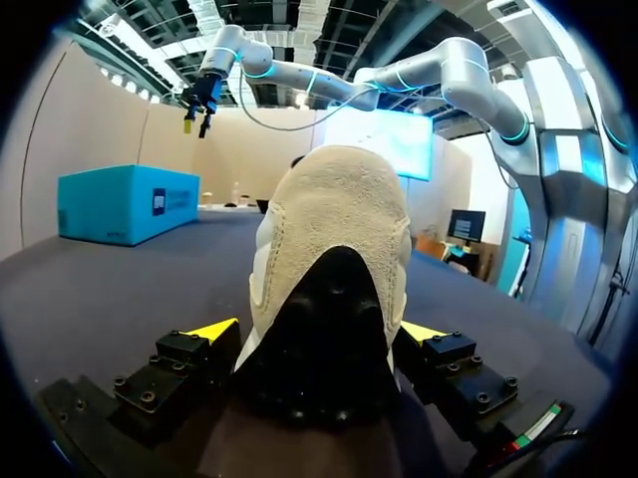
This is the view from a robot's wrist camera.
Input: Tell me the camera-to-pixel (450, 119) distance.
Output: Maybe 358.9 centimetres.
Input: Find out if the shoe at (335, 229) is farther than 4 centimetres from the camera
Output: Yes.
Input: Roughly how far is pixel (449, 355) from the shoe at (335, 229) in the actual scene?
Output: Just about 6.4 centimetres.
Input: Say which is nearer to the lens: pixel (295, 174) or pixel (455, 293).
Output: Pixel (295, 174).
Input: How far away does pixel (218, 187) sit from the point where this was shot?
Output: Depth: 222.0 centimetres.
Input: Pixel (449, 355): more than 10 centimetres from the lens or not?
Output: No.
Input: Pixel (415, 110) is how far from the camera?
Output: Estimated at 401.1 centimetres.
